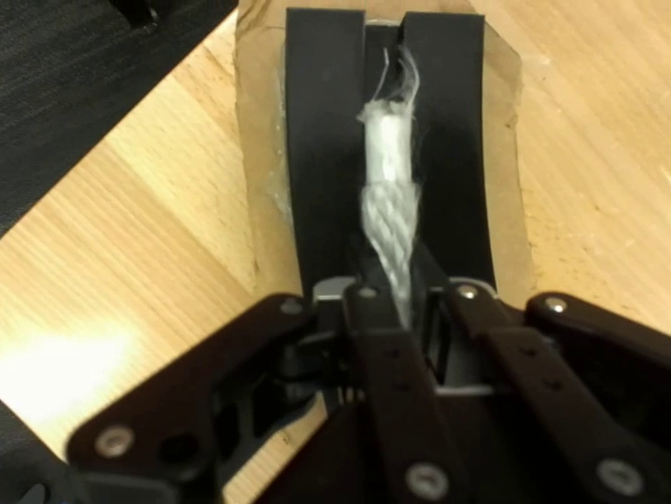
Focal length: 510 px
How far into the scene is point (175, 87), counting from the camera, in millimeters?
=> 231mm
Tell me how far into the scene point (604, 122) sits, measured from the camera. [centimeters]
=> 24.0cm
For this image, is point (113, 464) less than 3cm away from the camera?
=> no
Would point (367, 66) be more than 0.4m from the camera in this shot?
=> no
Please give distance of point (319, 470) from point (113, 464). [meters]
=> 0.031m
